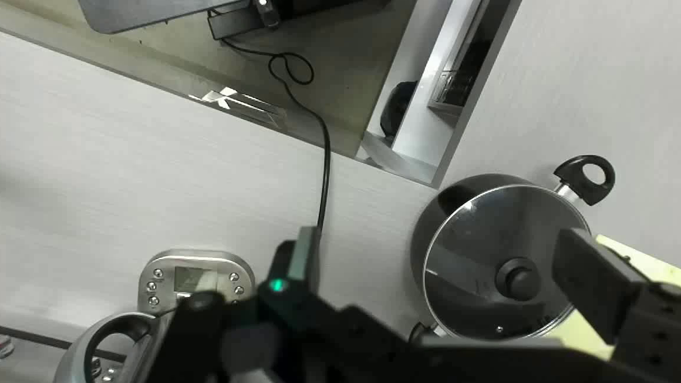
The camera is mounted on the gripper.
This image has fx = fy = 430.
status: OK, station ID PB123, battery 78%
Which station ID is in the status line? The station ID is PB123.
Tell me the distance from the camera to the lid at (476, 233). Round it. 62 centimetres
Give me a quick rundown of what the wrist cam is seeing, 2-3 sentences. The camera looks down on a light grey work surface with a lidded pot on the right and a silver appliance with a small display and buttons at the lower left. Dark gripper parts with a small green light fill the bottom of the frame. Past the surface's edge at the top there's a floor area with a black cable running across it.
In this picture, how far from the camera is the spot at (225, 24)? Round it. 144 centimetres
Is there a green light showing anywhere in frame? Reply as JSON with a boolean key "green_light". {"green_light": true}
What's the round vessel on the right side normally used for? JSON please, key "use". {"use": "cooking food"}
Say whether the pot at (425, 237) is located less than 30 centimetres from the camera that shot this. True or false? False
